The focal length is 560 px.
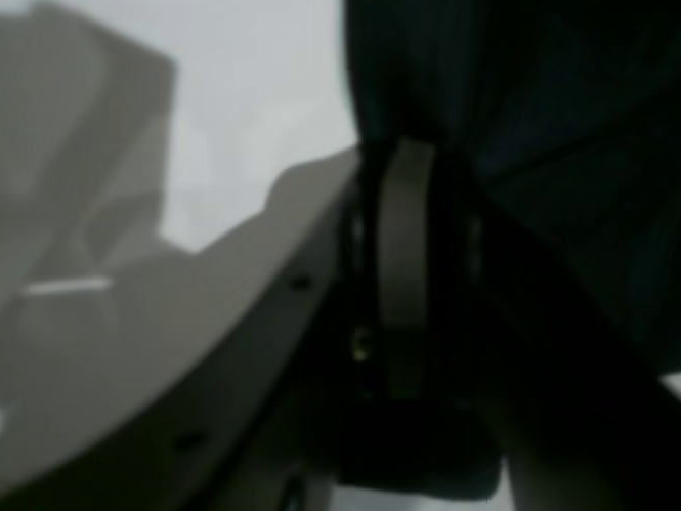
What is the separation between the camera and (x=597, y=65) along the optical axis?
0.137 m

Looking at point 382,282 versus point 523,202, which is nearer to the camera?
point 382,282

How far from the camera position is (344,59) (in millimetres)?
111

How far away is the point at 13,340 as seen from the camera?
0.117 metres

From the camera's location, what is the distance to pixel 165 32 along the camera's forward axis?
10.2 cm

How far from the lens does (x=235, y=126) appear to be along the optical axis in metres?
0.114

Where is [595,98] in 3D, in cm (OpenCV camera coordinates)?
(6.8, -4.2, 14.1)

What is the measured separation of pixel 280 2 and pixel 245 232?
0.153ft

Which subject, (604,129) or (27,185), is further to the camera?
(604,129)

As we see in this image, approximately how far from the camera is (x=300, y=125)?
0.384 ft

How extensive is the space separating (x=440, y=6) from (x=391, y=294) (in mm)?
60

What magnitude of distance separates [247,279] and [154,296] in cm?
1.9

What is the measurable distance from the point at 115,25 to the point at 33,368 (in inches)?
2.69

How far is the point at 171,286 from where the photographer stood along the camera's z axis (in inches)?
4.87

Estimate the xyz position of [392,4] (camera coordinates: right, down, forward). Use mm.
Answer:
(10, -49, 107)

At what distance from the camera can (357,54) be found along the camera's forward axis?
0.111 meters

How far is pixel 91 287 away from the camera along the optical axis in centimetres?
11.8

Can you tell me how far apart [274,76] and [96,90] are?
3.1cm

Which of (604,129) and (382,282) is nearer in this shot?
(382,282)

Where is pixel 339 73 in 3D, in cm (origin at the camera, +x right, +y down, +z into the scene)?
(0.0, -3.6, 11.2)

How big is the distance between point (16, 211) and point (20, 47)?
0.092 feet
